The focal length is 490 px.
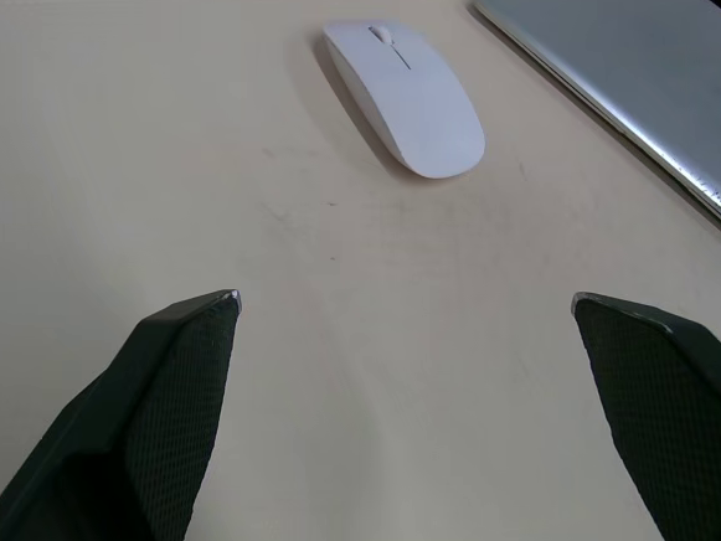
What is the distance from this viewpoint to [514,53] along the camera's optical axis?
1.041 ft

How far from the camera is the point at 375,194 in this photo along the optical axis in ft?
0.71

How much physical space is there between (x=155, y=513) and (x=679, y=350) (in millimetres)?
75

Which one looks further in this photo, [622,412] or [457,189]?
[457,189]

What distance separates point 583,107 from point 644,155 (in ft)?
0.16

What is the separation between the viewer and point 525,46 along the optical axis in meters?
0.32

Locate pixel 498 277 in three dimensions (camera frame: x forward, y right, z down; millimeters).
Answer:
(208, 59, 3)

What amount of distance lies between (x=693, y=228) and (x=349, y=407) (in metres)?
0.23

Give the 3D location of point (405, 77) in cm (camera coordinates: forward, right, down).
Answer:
(25.9, 2.4, -10.3)

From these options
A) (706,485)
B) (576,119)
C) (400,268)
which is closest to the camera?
(706,485)

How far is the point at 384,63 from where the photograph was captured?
259 mm

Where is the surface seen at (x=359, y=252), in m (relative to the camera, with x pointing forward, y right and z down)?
(0.197, 0.000, -0.007)

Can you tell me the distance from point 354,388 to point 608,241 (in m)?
0.16

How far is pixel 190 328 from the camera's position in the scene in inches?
2.94

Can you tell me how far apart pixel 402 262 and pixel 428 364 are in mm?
45

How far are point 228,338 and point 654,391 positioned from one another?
0.07 metres

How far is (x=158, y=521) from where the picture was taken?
0.06 m

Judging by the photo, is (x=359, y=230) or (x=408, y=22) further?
(x=408, y=22)

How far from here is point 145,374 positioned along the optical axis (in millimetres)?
64

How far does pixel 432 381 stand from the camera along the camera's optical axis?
171mm

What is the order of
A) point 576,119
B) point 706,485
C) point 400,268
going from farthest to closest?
point 576,119 > point 400,268 > point 706,485

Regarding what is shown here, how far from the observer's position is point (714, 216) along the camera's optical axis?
27.9 centimetres
